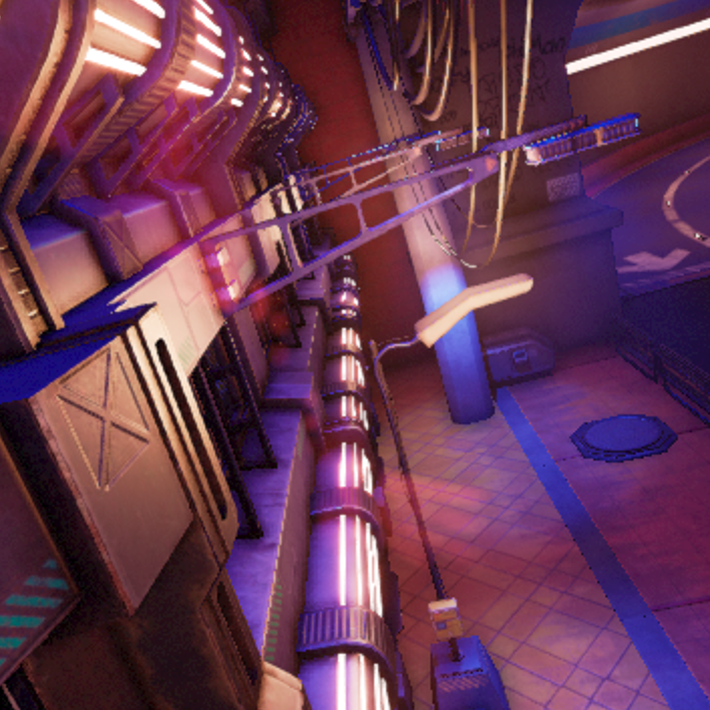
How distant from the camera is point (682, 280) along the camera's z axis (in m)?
24.7

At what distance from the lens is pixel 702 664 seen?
9321mm

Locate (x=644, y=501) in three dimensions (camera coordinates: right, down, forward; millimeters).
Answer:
(5570, 2894, 13025)

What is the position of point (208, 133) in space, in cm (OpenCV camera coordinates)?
(-139, -204, 594)

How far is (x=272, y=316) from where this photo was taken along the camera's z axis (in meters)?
9.70

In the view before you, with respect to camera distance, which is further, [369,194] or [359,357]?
[359,357]

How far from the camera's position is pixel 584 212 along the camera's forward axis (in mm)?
19876

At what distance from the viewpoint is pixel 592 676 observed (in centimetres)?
951

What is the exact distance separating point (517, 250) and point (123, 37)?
59.0 feet

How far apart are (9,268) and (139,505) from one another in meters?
1.04

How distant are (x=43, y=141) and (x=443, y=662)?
28.8 feet

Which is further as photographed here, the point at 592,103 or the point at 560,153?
the point at 592,103

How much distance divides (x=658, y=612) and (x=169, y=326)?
32.0ft

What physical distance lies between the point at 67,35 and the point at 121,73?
114cm

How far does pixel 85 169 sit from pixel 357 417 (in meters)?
4.74

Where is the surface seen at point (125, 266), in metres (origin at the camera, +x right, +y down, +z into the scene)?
(-1.40, -0.53, 3.81)

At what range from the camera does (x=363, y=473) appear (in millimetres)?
7344

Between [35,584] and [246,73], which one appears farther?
[246,73]

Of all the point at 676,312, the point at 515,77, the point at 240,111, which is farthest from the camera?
the point at 676,312

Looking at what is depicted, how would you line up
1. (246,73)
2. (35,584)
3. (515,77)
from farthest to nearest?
(515,77) → (246,73) → (35,584)

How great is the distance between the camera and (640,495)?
521 inches

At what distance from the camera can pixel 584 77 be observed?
48881 mm

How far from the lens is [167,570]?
246 cm
